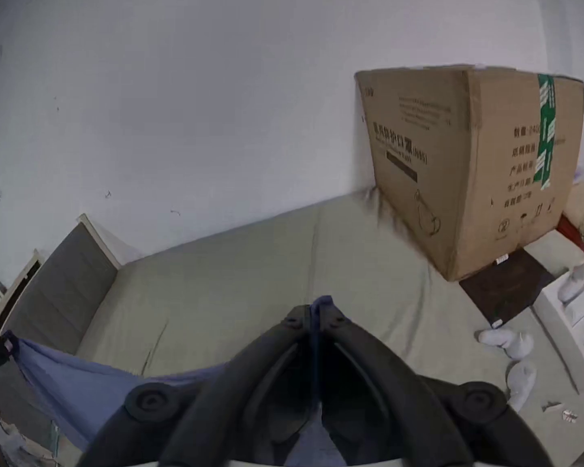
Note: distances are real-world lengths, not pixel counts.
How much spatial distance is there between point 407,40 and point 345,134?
18.88 inches

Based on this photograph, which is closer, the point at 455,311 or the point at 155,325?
the point at 455,311

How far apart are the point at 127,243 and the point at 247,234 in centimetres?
74.4

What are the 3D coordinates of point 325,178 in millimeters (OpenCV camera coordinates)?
(141, -233, 947)

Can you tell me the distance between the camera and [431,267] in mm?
552

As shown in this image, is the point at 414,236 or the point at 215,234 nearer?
the point at 414,236

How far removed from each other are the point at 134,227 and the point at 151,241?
120mm

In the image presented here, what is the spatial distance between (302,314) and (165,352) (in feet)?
2.336

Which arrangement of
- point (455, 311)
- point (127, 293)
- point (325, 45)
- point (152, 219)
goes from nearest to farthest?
1. point (455, 311)
2. point (325, 45)
3. point (127, 293)
4. point (152, 219)

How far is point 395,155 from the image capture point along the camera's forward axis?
0.643 meters

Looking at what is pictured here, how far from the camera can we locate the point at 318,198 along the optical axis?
0.999 metres

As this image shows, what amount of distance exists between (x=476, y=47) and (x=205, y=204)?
4.761ft

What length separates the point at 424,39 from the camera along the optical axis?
0.578 meters

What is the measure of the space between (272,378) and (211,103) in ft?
2.983

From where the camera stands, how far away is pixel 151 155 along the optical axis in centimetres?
83.5

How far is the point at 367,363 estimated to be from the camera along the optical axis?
65 millimetres

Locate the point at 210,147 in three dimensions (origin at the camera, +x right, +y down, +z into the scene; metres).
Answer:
(-0.330, -0.335, 0.843)

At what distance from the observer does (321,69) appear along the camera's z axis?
689 millimetres

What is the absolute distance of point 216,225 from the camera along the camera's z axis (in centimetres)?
104.9

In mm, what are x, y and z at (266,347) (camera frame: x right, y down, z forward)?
(-10, 42, 79)

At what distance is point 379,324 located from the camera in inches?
19.09

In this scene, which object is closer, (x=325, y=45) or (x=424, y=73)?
(x=424, y=73)

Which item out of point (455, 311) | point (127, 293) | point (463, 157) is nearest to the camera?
point (463, 157)
